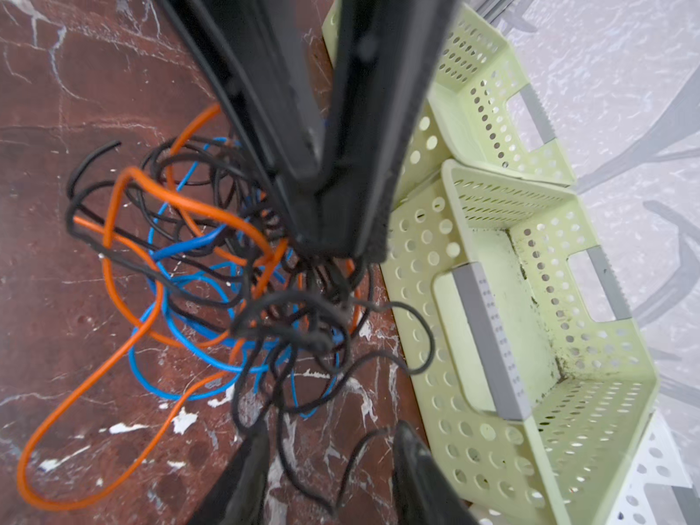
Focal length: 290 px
1. Would you say the point at (575,119) is behind the point at (245,345), depth-wise, from the camera's view? (yes/no)
yes
2. How far away from the viewer does the point at (99,77) sit? Use mm. Just the number.
156
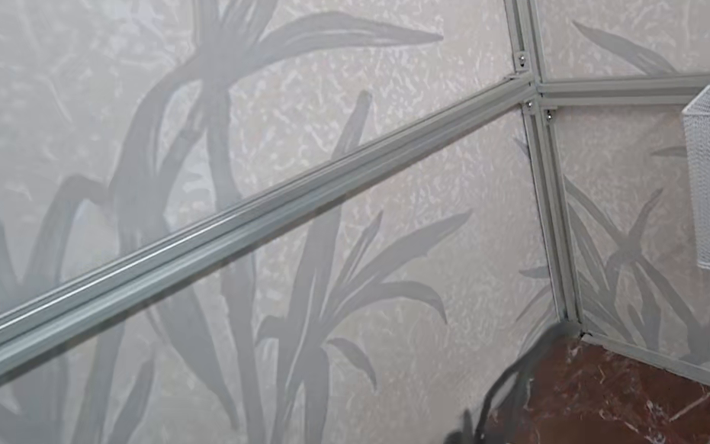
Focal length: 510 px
3. How far away from the viewer does the point at (673,143) sit? Use mm. Just the number.
590
